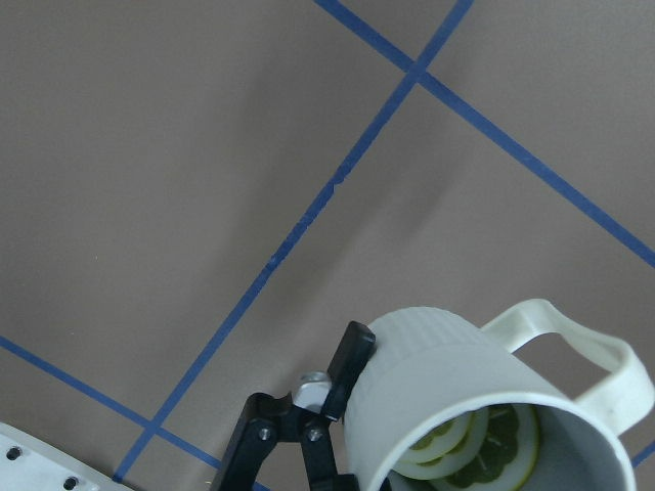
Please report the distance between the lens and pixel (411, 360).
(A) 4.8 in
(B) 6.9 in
B
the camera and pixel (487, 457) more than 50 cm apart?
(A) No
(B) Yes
A
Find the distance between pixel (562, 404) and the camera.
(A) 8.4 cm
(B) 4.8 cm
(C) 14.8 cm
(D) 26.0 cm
C
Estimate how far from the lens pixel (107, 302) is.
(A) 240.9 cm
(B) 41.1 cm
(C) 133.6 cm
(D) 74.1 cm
B
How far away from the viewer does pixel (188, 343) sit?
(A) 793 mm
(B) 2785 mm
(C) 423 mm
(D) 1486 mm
C
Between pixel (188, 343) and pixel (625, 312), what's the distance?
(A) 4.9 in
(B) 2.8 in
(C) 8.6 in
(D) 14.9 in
D
